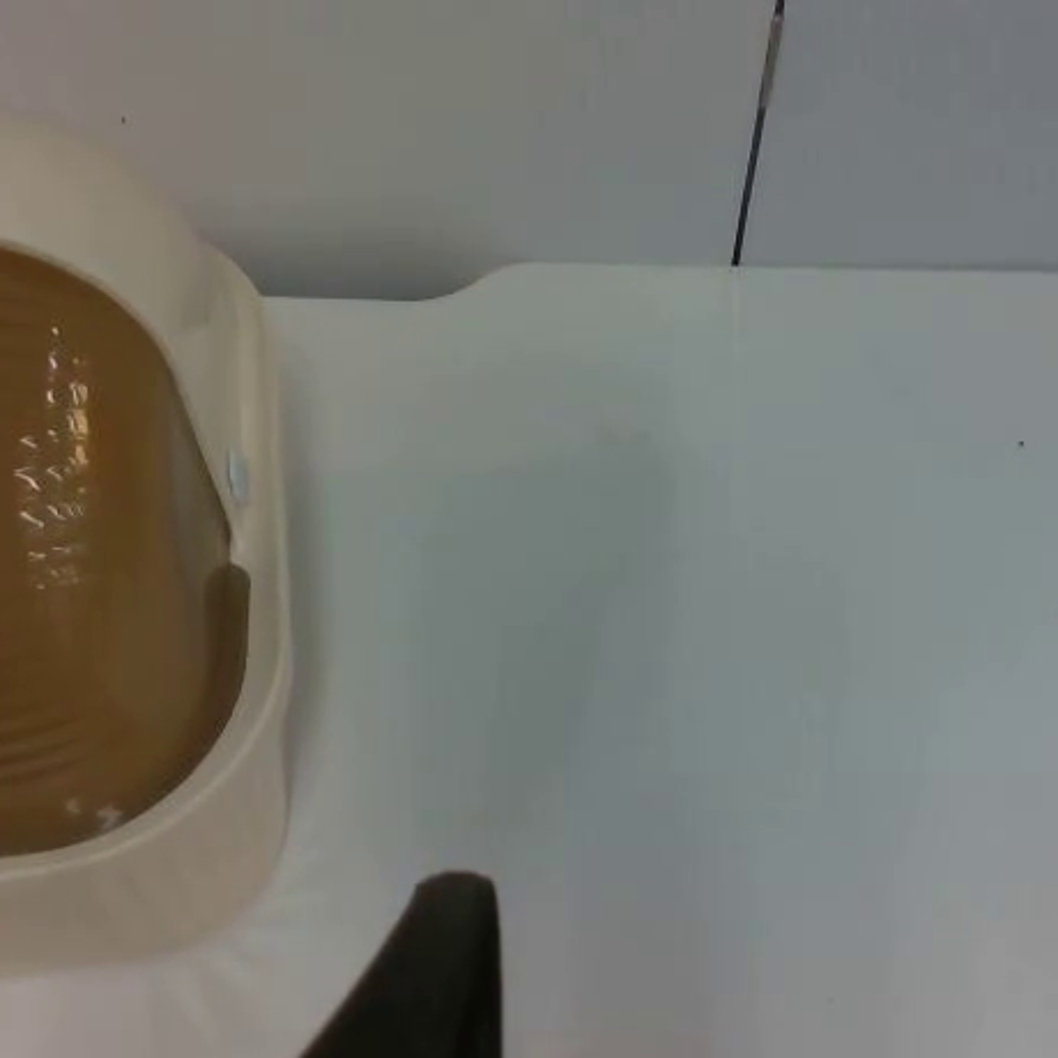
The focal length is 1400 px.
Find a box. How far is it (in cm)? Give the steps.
Pixel: (254, 693)
Edges: (59, 136), (59, 962)
Apparent size = 962 - 136 = 826 px
True size ≈ 28.2 cm
Distance = focal length · true size / apparent size = 1400 · 28.2 / 826 = 47.8 cm
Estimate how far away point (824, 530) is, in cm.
62.7
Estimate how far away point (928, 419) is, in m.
0.665
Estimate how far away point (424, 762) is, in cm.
56.0
